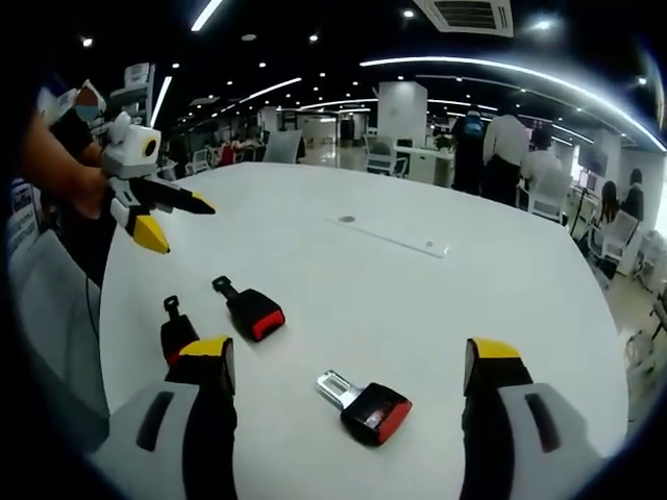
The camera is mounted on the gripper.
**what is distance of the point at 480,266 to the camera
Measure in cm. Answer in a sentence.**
The depth of the point at 480,266 is 36.1 centimeters.

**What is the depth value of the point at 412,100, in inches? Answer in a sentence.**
The camera sees the point at 412,100 at a depth of 147.6 inches.

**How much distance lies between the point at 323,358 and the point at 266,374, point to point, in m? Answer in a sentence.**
Taking depth into account, the point at 323,358 and the point at 266,374 are 0.064 meters apart.

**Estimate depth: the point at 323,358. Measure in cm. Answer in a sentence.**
The depth of the point at 323,358 is 21.3 centimeters.

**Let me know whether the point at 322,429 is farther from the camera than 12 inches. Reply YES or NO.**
NO

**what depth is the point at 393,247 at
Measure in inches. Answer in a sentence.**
The point at 393,247 lies at roughly 16.8 inches from the camera.

